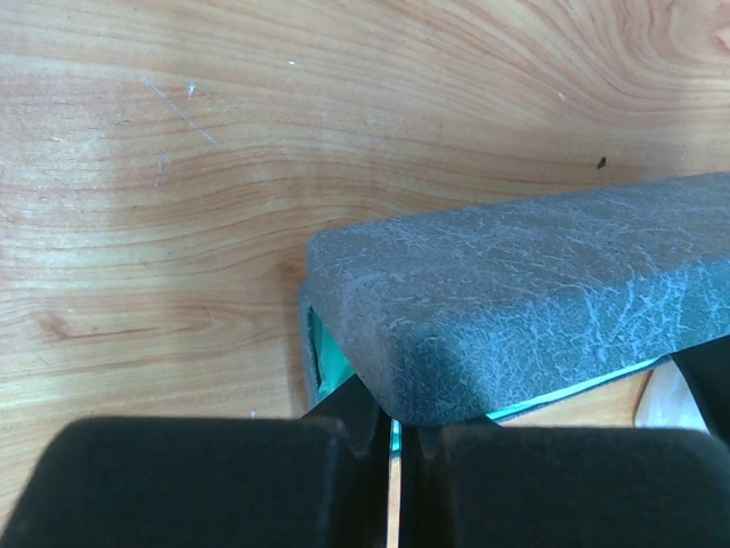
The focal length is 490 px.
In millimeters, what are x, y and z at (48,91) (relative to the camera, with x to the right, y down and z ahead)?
(-69, -40, 113)

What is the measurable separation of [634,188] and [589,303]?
0.088m

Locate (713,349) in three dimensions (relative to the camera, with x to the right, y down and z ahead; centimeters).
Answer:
(11.6, 2.5, 15.4)

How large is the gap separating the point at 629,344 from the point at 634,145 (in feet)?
0.404

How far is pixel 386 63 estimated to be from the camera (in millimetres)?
135

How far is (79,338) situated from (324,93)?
0.091 m

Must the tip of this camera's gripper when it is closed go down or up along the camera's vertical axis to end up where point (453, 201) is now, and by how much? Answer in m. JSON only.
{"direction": "up", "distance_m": 0.043}

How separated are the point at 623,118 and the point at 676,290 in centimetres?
10.9

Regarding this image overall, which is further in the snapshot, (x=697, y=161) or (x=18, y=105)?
(x=697, y=161)

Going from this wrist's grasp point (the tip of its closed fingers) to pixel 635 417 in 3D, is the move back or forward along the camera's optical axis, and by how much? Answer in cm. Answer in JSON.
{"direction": "forward", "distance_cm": 8.4}

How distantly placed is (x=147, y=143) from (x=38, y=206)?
2.9 cm

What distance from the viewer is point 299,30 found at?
0.125 metres

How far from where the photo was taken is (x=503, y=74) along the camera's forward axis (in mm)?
148

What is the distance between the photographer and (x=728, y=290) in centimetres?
8.9

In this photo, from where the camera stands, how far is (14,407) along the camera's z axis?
13.4cm

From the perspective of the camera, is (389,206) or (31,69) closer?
(31,69)

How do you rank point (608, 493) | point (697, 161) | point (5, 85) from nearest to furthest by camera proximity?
point (608, 493)
point (5, 85)
point (697, 161)

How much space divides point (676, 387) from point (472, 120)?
15.8cm

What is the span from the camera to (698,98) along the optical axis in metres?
0.179

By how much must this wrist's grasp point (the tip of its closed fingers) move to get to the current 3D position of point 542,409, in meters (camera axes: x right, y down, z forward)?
(0.067, 0.039, 0.060)

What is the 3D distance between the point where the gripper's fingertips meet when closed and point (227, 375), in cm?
5.3

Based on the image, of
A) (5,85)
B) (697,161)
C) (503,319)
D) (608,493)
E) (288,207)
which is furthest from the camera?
(697,161)

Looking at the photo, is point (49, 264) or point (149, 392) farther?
point (149, 392)

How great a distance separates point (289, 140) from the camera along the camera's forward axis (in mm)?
134

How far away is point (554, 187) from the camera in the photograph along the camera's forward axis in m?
0.170

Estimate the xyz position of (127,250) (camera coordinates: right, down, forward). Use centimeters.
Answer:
(-6.0, -0.6, 13.0)

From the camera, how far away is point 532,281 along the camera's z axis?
8.6 cm
